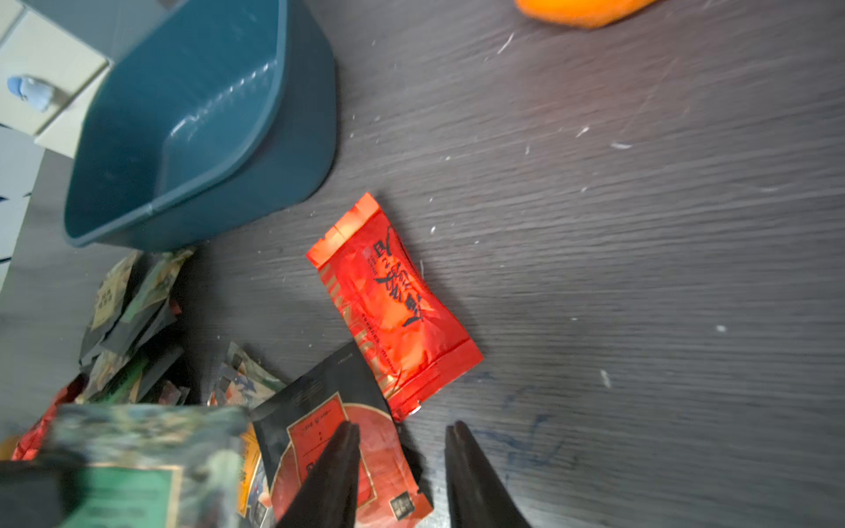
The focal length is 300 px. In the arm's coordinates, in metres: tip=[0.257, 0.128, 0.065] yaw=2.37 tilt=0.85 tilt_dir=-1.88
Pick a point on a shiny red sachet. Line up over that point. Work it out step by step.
Shiny red sachet: pixel (394, 302)
Spot straight below the gripper: (411, 434)
Error right in the picture ≈ -0.029 m
Error up in the picture ≈ 0.047 m
Picture right, in the arm's axes = (cos(yaw), sin(yaw)) = (cos(2.37), sin(2.37)) = (-0.717, 0.697)
Picture up, in the arm's axes = (-sin(yaw), cos(yaw)) = (-0.697, -0.717)
Move = error right × picture right + error up × picture up = -0.029 × (-0.717, 0.697) + 0.047 × (-0.697, -0.717) = (-0.012, -0.054) m
New position = tip + move = (0.257, 0.128) + (-0.012, -0.054) = (0.245, 0.074) m
Distance to move = √((-0.012)² + (-0.054)²) = 0.055 m
Already lined up (within 0.02 m)? 0.055 ≥ 0.02, so no
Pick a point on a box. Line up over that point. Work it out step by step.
Box: pixel (196, 114)
Spot straight below the gripper: (411, 434)
Error right in the picture ≈ -0.260 m
Error up in the picture ≈ 0.238 m
Picture right, in the arm's axes = (cos(yaw), sin(yaw)) = (cos(2.37), sin(2.37)) = (-0.717, 0.697)
Picture up, in the arm's axes = (-sin(yaw), cos(yaw)) = (-0.697, -0.717)
Move = error right × picture right + error up × picture up = -0.260 × (-0.717, 0.697) + 0.238 × (-0.697, -0.717) = (0.021, -0.352) m
New position = tip + move = (0.257, 0.128) + (0.021, -0.352) = (0.278, -0.224) m
Distance to move = √(0.021² + (-0.352)²) = 0.353 m
Already lined up (within 0.02 m)? 0.353 ≥ 0.02, so no
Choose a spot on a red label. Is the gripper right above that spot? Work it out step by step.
Red label: pixel (315, 430)
Spot straight below the gripper: (411, 434)
Error right in the picture ≈ -0.074 m
Error up in the picture ≈ -0.013 m
Picture right, in the arm's axes = (cos(yaw), sin(yaw)) = (cos(2.37), sin(2.37)) = (-0.717, 0.697)
Picture up, in the arm's axes = (-sin(yaw), cos(yaw)) = (-0.697, -0.717)
Move = error right × picture right + error up × picture up = -0.074 × (-0.717, 0.697) + (-0.013) × (-0.697, -0.717) = (0.062, -0.042) m
New position = tip + move = (0.257, 0.128) + (0.062, -0.042) = (0.319, 0.086) m
Distance to move = √(0.062² + (-0.042)²) = 0.075 m
Lined up (within 0.02 m)? 0.075 ≥ 0.02, so no
